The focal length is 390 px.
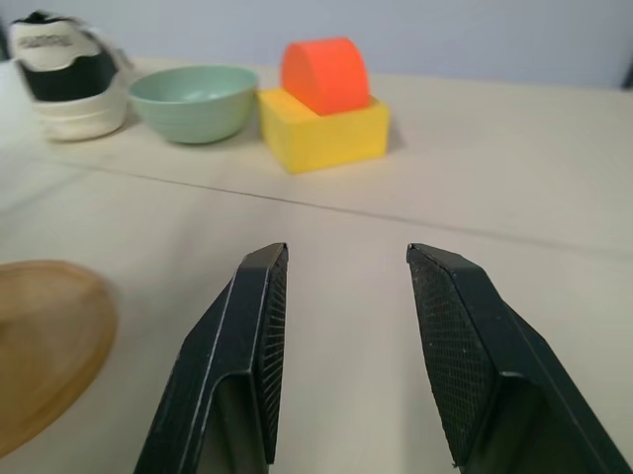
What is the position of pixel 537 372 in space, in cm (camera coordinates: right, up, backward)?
(3.4, -2.0, -5.7)

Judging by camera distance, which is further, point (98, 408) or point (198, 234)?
point (198, 234)

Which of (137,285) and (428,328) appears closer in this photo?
(428,328)

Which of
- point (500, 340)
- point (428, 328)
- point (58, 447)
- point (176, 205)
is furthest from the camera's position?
point (176, 205)

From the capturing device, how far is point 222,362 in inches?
2.32

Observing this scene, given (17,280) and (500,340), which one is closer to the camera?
(500,340)

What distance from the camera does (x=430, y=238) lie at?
0.279 meters

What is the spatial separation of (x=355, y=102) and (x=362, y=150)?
0.145 ft

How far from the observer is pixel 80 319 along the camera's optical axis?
221 millimetres

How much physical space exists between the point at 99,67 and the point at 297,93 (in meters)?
0.220

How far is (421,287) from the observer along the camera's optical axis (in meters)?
0.090

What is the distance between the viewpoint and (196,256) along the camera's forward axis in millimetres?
277

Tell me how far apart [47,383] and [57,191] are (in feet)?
0.752

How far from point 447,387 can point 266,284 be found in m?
0.039

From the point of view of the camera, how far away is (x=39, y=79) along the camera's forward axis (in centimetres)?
38.0

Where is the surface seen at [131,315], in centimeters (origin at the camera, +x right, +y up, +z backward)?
(-10.6, -4.6, -22.7)

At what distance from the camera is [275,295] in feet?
0.250

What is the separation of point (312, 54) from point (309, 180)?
107mm

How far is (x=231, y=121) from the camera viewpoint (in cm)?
39.0

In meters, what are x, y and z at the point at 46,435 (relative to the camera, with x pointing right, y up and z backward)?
(-0.118, -0.089, -0.173)

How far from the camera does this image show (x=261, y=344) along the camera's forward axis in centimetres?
6.3

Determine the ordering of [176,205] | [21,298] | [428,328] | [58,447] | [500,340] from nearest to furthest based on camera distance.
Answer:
1. [500,340]
2. [428,328]
3. [58,447]
4. [21,298]
5. [176,205]
